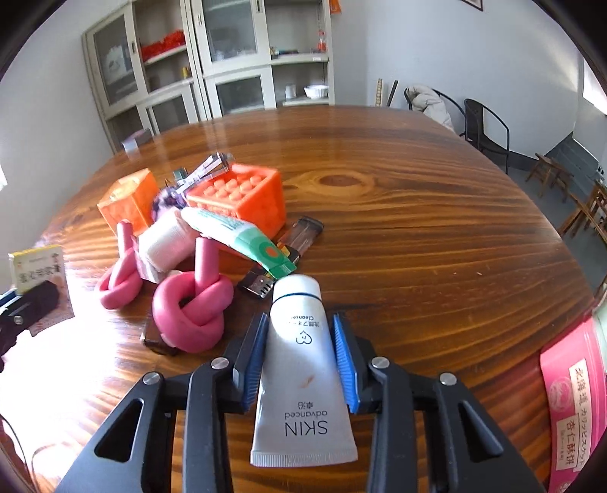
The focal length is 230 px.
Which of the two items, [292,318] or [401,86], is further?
[401,86]

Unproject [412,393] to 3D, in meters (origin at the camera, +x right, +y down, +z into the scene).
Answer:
(0.038, 0.044, 0.061)

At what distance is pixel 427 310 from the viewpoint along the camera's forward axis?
0.447 feet

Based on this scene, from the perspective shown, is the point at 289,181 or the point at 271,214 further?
the point at 289,181

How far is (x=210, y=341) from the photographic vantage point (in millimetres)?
116

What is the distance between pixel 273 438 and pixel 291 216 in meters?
0.176

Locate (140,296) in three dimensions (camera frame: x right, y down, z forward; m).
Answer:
(-0.129, 0.031, 0.160)

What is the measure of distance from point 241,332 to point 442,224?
0.648 ft

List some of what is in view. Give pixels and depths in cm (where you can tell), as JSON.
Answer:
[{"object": "knotted pink foam rod", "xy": [193, 303], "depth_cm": 12.1}, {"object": "orange studded block", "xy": [242, 197], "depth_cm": 14.8}, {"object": "pink printed box", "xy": [572, 402]}, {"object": "white SKIN tube", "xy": [301, 375], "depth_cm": 8.7}, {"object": "green-tipped toothpaste tube", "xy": [235, 235], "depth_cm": 12.8}, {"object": "white roll", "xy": [163, 242], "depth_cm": 15.1}]

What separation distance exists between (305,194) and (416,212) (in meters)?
0.113

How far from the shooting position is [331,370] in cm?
9.0

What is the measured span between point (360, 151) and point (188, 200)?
0.824 feet

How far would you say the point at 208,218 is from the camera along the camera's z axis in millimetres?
139

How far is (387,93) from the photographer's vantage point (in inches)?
55.90

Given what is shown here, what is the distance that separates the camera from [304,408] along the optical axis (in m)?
0.074

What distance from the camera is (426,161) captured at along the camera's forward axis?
0.282 meters

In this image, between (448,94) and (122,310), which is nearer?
(122,310)

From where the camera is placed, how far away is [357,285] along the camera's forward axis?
0.155m
